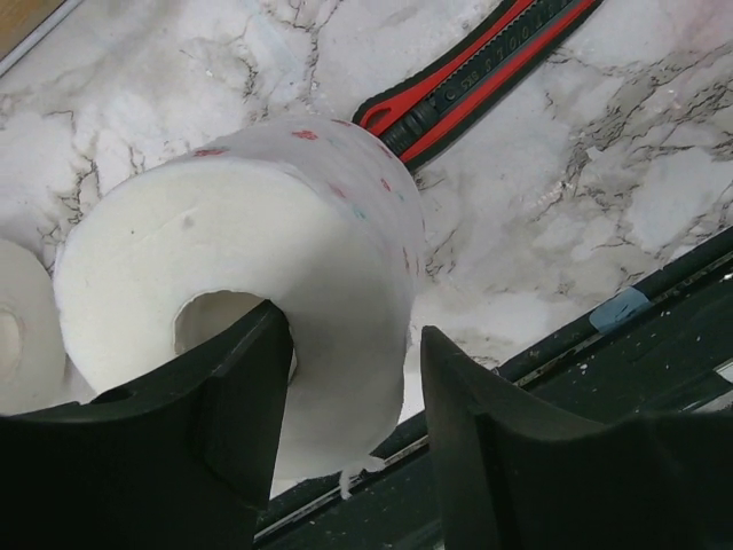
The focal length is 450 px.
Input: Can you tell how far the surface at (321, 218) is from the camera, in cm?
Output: Estimated at 11.8 cm.
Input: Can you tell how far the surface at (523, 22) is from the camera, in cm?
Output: Estimated at 20.1 cm.
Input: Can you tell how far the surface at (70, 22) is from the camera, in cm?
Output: Estimated at 22.7 cm.
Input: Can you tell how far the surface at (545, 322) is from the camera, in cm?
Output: Estimated at 25.0 cm.
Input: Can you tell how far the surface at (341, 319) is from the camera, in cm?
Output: Estimated at 12.8 cm.
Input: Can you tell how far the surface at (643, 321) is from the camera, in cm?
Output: Estimated at 25.1 cm.
